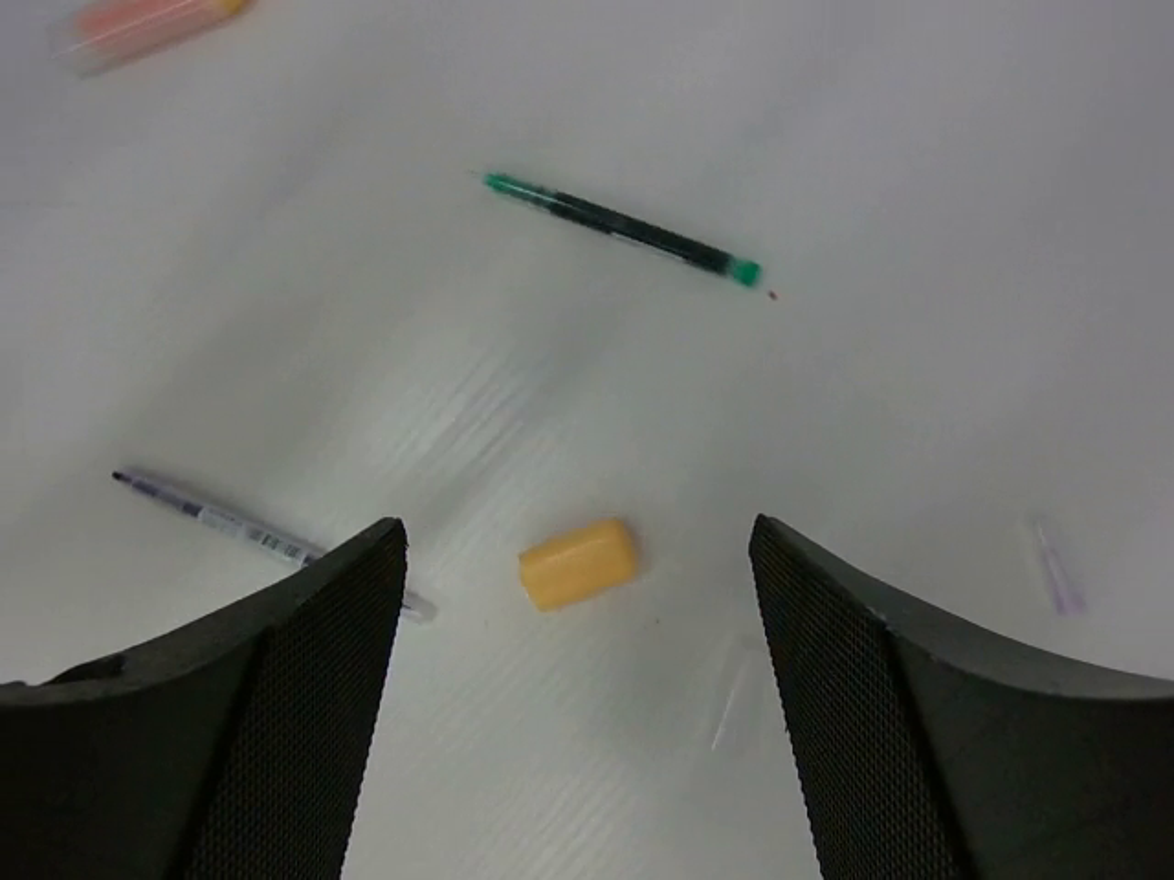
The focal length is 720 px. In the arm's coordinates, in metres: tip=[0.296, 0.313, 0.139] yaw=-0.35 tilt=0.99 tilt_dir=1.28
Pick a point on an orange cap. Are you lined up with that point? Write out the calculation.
Orange cap: pixel (578, 561)
Going straight down, the gripper lands at: (602, 537)
Gap right in the picture ~ -0.009 m
Gap up in the picture ~ -0.008 m
Picture right, in the arm's axes = (cos(yaw), sin(yaw)) = (cos(-0.35), sin(-0.35)) = (0.939, -0.343)
Picture up, in the arm's axes = (-sin(yaw), cos(yaw)) = (0.343, 0.939)
Move = gap right * picture right + gap up * picture up = -0.009 * (0.939, -0.343) + (-0.008) * (0.343, 0.939) = (-0.011, -0.004) m
New position = tip + move = (0.296, 0.313) + (-0.011, -0.004) = (0.285, 0.309) m
Length of the move = sqrt((-0.011)**2 + (-0.004)**2) = 0.012 m
Lined up (within 0.02 m)? 0.012 < 0.02, so yes
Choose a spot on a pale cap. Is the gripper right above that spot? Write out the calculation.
Pale cap: pixel (1052, 565)
Going straight down, the gripper lands at: (602, 537)
Gap right in the picture ~ 0.164 m
Gap up in the picture ~ -0.012 m
Picture right, in the arm's axes = (cos(yaw), sin(yaw)) = (cos(-0.35), sin(-0.35)) = (0.939, -0.343)
Picture up, in the arm's axes = (-sin(yaw), cos(yaw)) = (0.343, 0.939)
Move = gap right * picture right + gap up * picture up = 0.164 * (0.939, -0.343) + (-0.012) * (0.343, 0.939) = (0.150, -0.068) m
New position = tip + move = (0.296, 0.313) + (0.150, -0.068) = (0.446, 0.245) m
Length of the move = sqrt(0.150**2 + (-0.068)**2) = 0.165 m
Lined up (within 0.02 m)? 0.165 >= 0.02, so no
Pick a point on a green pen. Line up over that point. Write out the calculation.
Green pen: pixel (624, 230)
Going straight down, the gripper lands at: (602, 537)
Gap right in the picture ~ 0.010 m
Gap up in the picture ~ 0.120 m
Picture right, in the arm's axes = (cos(yaw), sin(yaw)) = (cos(-0.35), sin(-0.35)) = (0.939, -0.343)
Picture up, in the arm's axes = (-sin(yaw), cos(yaw)) = (0.343, 0.939)
Move = gap right * picture right + gap up * picture up = 0.010 * (0.939, -0.343) + 0.120 * (0.343, 0.939) = (0.051, 0.109) m
New position = tip + move = (0.296, 0.313) + (0.051, 0.109) = (0.347, 0.422) m
Length of the move = sqrt(0.051**2 + 0.109**2) = 0.120 m
Lined up to begin with (within 0.02 m)? 0.120 >= 0.02, so no
